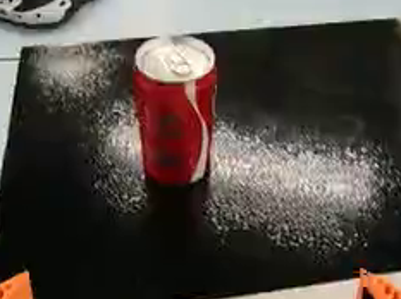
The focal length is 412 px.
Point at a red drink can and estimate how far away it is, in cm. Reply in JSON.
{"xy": [174, 109], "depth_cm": 28.7}
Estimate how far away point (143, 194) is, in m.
0.336
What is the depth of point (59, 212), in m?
0.325
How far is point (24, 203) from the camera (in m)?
0.330
